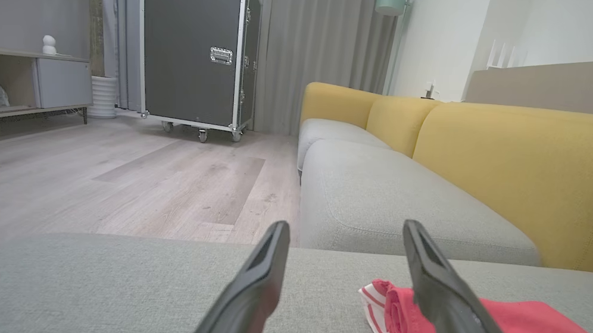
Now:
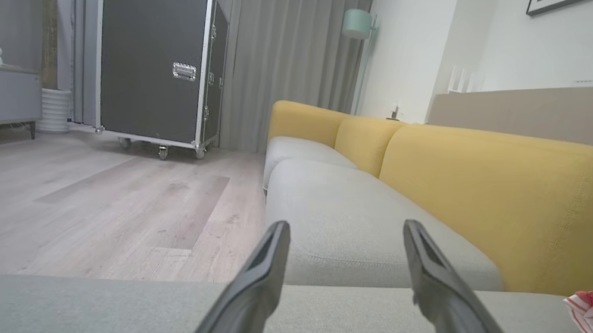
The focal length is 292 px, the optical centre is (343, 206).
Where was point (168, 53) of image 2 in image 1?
[205, 38]
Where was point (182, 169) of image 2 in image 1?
[221, 151]
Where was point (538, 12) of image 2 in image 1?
out of view
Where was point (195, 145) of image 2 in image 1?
[232, 128]
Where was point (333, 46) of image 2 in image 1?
[366, 24]
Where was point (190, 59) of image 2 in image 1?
[226, 44]
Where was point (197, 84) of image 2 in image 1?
[233, 68]
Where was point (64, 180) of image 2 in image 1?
[117, 161]
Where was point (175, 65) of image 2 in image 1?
[212, 50]
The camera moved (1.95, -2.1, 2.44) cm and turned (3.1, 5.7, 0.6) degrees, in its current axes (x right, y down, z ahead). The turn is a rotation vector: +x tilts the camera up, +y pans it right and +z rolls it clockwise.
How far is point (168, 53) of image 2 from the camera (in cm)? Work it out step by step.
In image 1: (205, 38)
Lens distortion: small
Corrected for the turn = (205, 38) rotated by (-3.1, -5.7, -0.6) degrees = (171, 52)
Disparity in x = 171 - 168 = 3 px, too small to triangulate
Estimated depth ≈ 205.8 cm
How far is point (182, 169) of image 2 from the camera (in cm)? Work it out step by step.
In image 1: (221, 151)
Lens distortion: small
Corrected for the turn = (221, 151) rotated by (-3.1, -5.7, -0.6) degrees = (186, 166)
Disparity in x = 186 - 182 = 4 px, too small to triangulate
Estimated depth ≈ 215.6 cm
